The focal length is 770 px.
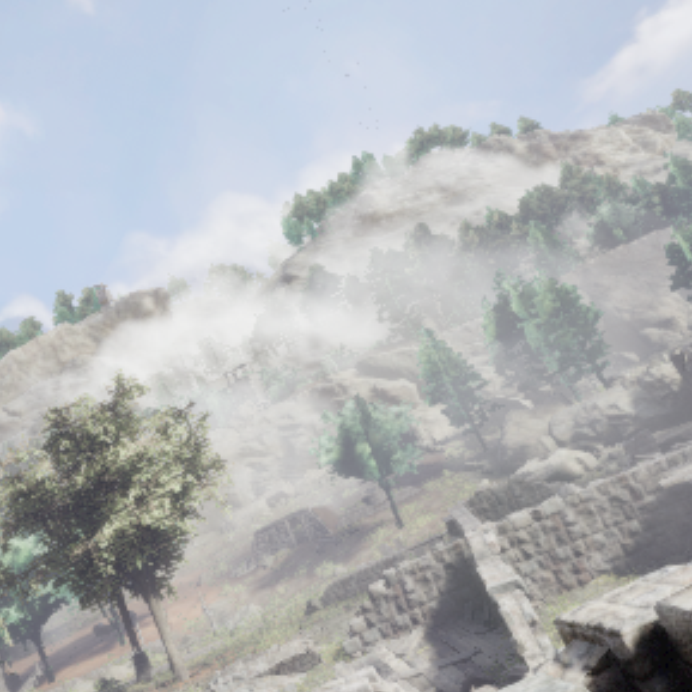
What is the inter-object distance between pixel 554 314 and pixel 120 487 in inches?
1583

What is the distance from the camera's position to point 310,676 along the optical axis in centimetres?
2375

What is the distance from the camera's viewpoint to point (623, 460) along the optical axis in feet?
158

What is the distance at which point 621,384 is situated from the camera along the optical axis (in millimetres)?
54482

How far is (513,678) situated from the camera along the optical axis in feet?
61.1

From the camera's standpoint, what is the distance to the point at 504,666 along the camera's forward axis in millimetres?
20327

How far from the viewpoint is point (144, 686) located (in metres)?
29.8

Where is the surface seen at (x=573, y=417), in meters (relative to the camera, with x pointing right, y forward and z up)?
(14.09, 55.21, -4.62)

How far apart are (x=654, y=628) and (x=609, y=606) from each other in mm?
795

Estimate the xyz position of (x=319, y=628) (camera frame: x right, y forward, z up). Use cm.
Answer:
(-126, 2758, -975)

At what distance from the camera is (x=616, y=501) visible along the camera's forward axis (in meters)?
24.1

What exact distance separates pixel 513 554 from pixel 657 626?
57.6ft

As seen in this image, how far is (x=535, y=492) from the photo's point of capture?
3402cm

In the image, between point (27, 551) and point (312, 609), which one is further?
point (27, 551)

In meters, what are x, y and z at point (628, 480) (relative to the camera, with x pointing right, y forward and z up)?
(7.57, 24.15, -3.73)

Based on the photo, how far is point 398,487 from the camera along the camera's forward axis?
212ft

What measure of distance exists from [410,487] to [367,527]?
19.1 ft

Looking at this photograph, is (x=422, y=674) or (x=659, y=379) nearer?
(x=422, y=674)

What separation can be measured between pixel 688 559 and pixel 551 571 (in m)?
3.41

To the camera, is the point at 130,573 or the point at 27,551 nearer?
the point at 130,573

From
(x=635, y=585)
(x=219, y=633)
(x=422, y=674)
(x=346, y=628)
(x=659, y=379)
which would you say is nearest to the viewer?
(x=635, y=585)

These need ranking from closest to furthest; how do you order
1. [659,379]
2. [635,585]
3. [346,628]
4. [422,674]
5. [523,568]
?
[635,585]
[422,674]
[523,568]
[346,628]
[659,379]

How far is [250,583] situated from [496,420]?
33.7m
